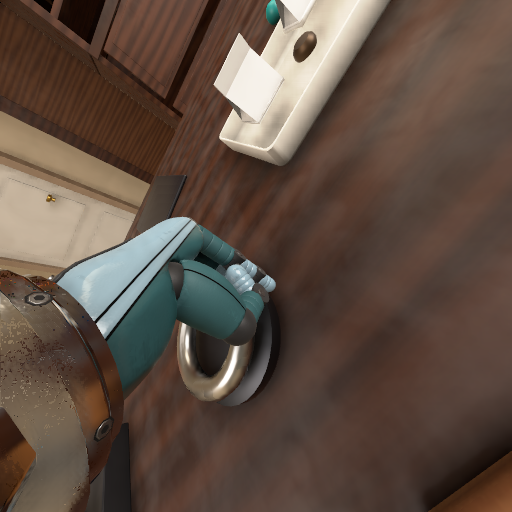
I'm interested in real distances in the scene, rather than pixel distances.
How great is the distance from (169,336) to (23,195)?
2592mm

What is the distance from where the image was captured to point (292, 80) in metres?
0.24

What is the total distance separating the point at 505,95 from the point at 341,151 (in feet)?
0.28

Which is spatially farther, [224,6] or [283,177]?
[224,6]

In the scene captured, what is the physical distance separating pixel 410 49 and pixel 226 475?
0.36m

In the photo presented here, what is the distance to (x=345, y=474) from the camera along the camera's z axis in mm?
109

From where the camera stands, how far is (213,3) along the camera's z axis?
164.7 centimetres

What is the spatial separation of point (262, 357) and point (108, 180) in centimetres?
254.2

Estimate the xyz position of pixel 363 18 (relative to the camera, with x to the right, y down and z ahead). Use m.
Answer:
(0.091, -0.202, 0.169)

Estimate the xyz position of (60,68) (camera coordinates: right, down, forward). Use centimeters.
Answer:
(-144.7, -138.8, 147.2)

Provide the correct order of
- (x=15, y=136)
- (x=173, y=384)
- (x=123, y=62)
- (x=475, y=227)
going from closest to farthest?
(x=475, y=227) → (x=173, y=384) → (x=123, y=62) → (x=15, y=136)

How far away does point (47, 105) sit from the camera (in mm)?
1531

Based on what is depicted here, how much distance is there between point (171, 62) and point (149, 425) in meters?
1.57

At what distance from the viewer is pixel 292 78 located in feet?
0.80

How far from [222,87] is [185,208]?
0.22 meters

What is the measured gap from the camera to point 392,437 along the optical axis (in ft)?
0.33

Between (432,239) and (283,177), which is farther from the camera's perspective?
(283,177)

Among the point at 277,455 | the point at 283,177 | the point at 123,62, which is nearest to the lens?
the point at 277,455

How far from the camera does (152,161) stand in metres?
2.04

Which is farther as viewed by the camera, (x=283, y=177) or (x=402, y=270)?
(x=283, y=177)

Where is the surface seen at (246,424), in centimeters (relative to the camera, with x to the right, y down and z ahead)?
(-0.8, 13.5, 16.0)

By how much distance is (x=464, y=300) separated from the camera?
0.10 m

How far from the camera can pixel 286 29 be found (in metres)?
0.22
